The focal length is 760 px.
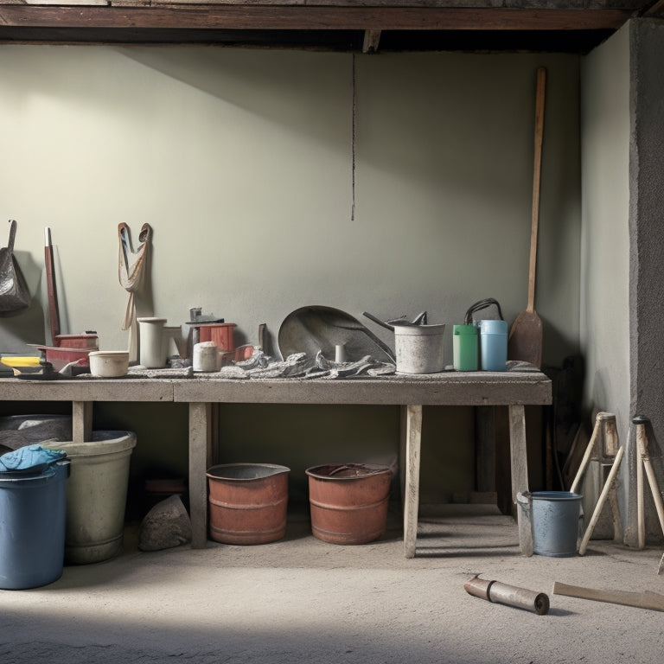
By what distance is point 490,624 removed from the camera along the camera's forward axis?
3346 millimetres

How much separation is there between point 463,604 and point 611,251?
232cm

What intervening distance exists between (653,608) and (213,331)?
2936 mm

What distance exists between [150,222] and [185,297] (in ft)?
1.84

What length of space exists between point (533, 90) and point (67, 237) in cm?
329

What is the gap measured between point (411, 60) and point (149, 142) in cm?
185

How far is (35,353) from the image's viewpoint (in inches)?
205

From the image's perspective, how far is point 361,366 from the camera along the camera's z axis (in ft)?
15.2

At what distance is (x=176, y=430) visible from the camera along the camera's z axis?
5262 mm

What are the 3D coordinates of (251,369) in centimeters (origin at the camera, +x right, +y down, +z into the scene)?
(-49, 23, 466)

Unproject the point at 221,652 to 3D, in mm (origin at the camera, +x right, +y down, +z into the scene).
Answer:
(-447, 1300, 3102)

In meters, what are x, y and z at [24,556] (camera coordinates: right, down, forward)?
(-1.51, 1.11, 3.77)

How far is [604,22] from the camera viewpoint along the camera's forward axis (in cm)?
444

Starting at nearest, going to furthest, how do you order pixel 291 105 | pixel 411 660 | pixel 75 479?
pixel 411 660, pixel 75 479, pixel 291 105

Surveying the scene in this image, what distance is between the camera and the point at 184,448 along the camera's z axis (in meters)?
5.27

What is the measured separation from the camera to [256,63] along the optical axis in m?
5.11

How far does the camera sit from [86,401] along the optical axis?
4.51 meters

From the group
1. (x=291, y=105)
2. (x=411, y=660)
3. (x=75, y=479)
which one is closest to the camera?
(x=411, y=660)

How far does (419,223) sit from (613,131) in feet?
4.34

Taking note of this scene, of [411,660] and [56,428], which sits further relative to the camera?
[56,428]

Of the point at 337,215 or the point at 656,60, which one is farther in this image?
the point at 337,215

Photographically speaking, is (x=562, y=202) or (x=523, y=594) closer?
(x=523, y=594)

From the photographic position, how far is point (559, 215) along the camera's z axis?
5168mm
